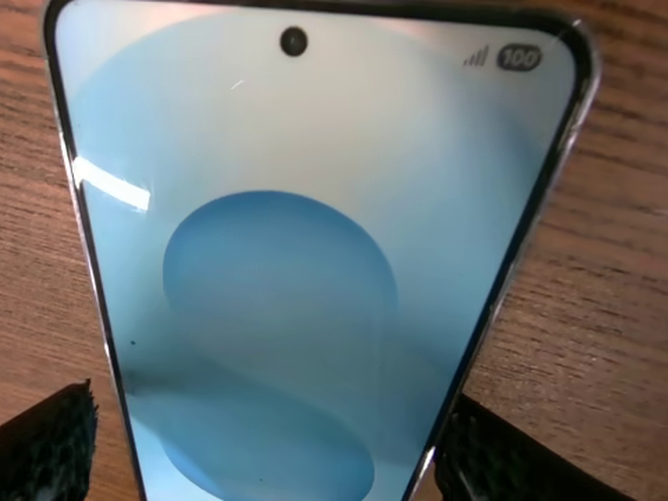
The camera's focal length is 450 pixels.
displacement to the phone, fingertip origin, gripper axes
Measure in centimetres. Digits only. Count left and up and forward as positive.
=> (-0.8, 5.8, -0.8)
